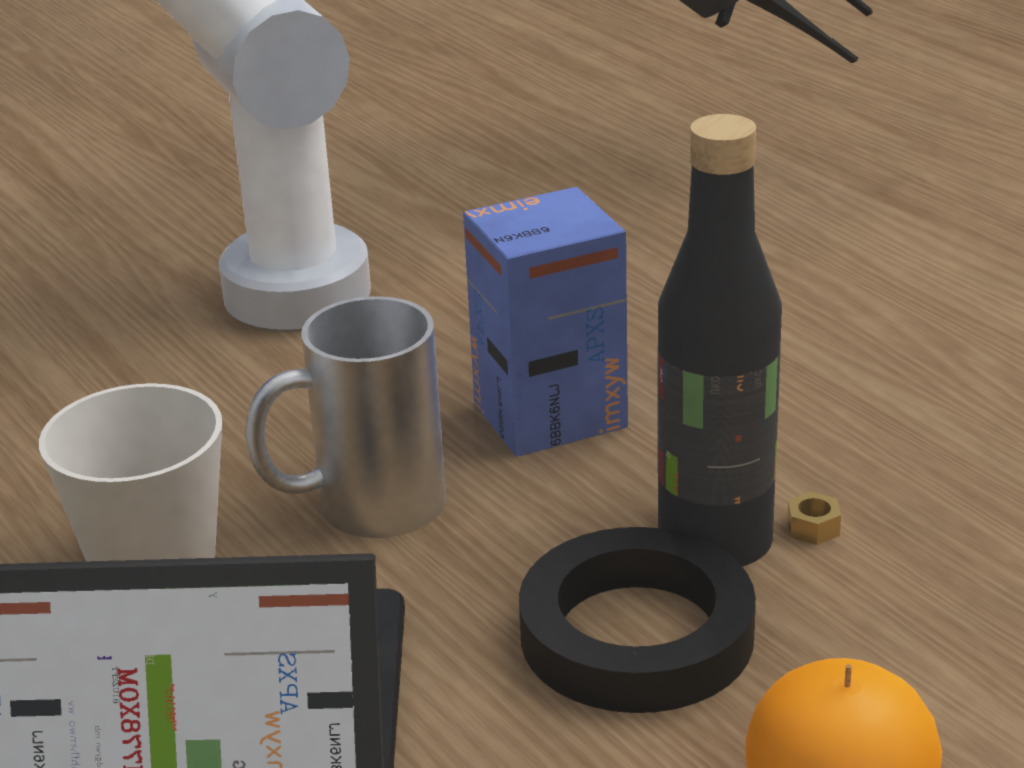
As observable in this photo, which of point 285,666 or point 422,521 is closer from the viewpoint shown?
point 285,666

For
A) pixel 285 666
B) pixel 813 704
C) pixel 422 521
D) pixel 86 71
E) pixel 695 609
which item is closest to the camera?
pixel 285 666

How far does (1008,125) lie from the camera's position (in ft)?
4.631

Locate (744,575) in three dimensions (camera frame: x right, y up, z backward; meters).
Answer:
(0.113, -0.093, -0.911)

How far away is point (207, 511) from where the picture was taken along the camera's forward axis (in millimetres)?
943

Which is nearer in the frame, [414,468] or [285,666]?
[285,666]

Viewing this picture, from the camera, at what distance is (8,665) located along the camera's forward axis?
2.133ft

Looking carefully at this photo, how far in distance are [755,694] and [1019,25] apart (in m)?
0.901

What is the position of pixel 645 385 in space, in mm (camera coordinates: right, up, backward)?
(79, -1, -1112)

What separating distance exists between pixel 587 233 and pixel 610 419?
118 millimetres

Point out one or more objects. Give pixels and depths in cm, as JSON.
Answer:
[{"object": "mug", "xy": [364, 417], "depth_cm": 95.2}, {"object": "nut", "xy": [814, 518], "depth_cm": 96.6}]

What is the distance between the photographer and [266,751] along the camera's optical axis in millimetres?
651

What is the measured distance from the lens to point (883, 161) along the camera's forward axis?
1.366 meters

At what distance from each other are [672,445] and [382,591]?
6.38 inches

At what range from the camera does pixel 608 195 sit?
1.336 metres

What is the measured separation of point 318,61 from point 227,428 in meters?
0.223

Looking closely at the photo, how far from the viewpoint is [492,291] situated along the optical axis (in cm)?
102.1

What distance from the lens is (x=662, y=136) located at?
142.0 centimetres
